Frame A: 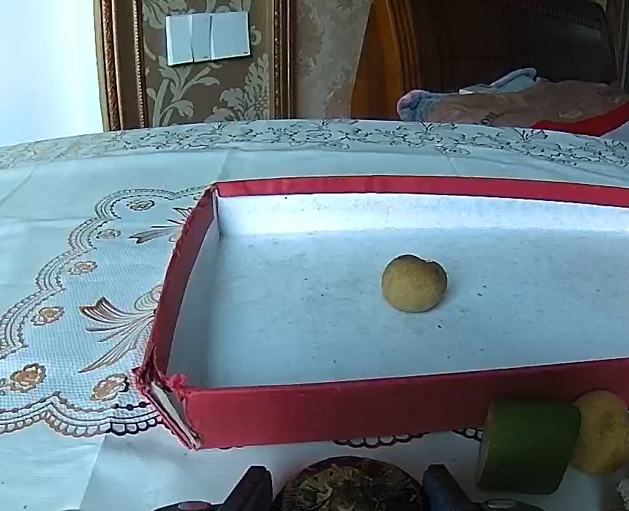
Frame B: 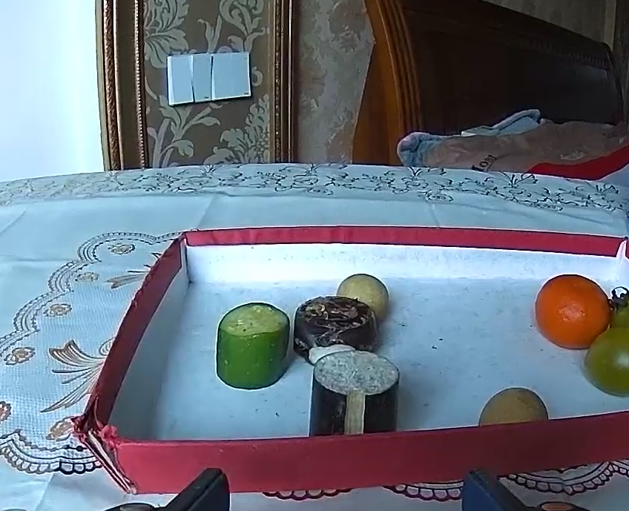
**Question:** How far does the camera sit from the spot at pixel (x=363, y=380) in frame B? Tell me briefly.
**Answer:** Estimated at 196mm.

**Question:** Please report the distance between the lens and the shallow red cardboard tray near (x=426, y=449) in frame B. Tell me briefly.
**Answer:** Maybe 179mm.

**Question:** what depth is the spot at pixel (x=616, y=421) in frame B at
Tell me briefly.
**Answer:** I'd estimate 182mm.

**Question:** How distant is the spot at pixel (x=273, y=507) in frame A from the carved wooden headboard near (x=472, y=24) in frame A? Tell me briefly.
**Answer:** 1534mm or so.

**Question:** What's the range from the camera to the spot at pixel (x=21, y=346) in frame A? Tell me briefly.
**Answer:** The spot at pixel (x=21, y=346) in frame A sits about 240mm away.

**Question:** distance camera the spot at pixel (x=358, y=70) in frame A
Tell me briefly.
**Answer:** 1274mm from the camera.

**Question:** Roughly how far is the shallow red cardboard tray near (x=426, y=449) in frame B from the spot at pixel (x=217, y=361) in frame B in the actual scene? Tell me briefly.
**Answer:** approx 113mm

